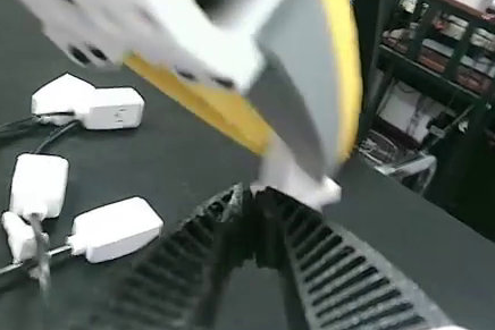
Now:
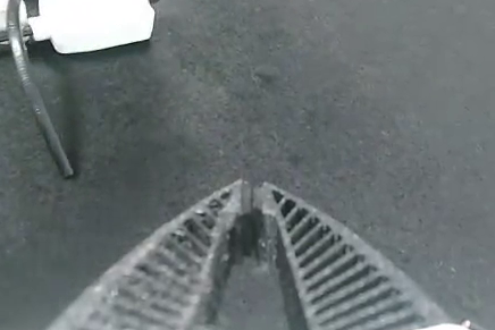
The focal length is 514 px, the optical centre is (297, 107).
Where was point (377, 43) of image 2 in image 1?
hidden
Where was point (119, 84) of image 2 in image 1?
hidden
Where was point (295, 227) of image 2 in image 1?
on the gripper
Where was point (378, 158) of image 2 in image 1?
out of view
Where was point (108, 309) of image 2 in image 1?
on the gripper
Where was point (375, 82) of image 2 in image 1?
hidden
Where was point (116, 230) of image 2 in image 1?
out of view
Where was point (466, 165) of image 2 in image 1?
out of view
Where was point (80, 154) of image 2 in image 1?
out of view
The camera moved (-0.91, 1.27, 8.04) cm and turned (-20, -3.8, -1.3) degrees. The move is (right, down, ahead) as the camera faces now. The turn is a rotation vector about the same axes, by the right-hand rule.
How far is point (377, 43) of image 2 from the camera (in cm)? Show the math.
Match in image 1: hidden, so can't triangulate
Estimated depth ≈ 32.4 cm
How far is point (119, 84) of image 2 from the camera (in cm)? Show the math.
Match in image 1: hidden, so can't triangulate
Estimated depth ≈ 25.2 cm
